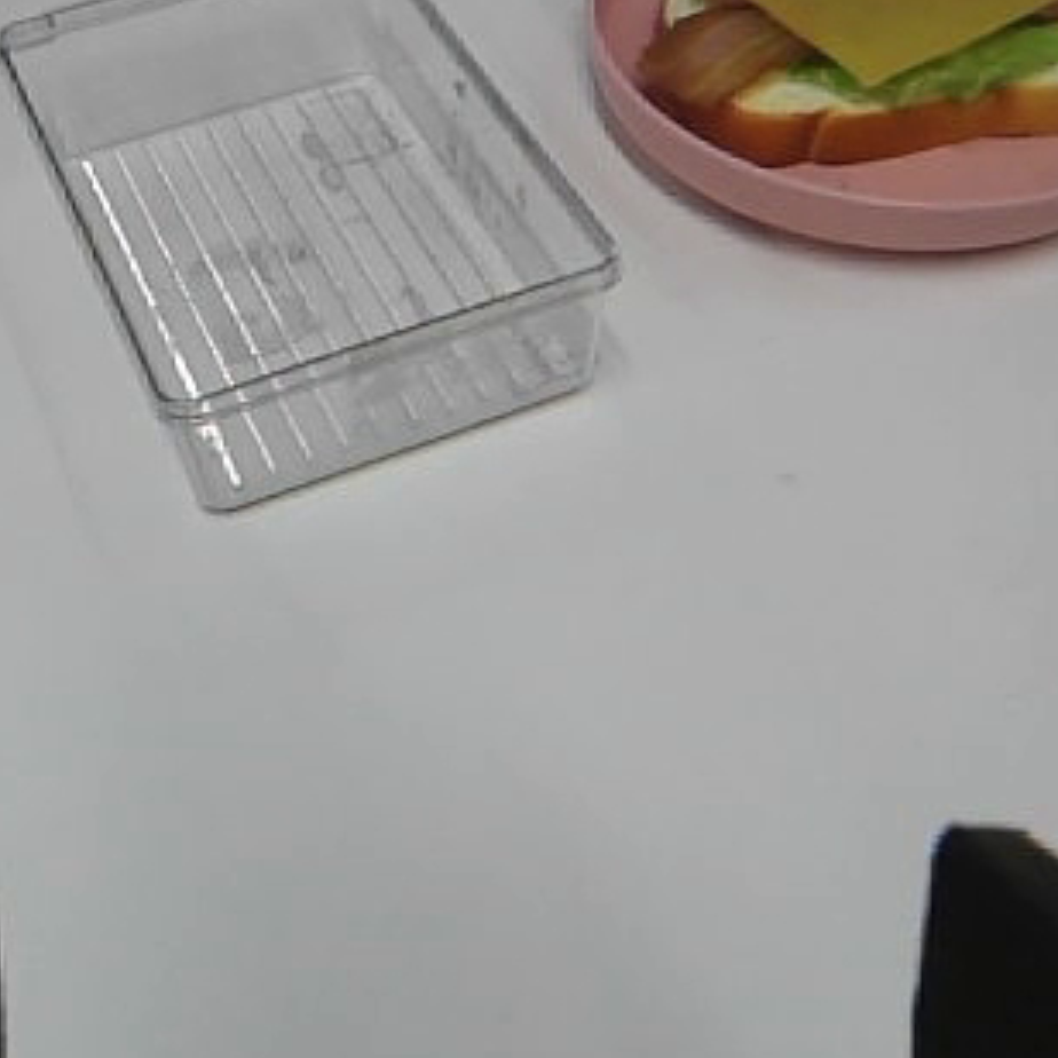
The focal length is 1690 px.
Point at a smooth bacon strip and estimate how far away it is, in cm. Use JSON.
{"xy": [719, 49], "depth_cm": 55.2}
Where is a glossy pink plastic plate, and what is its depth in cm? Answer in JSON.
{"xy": [1001, 190], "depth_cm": 53.9}
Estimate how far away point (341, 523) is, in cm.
46.7
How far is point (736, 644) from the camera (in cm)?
43.6
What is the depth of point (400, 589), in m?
0.452
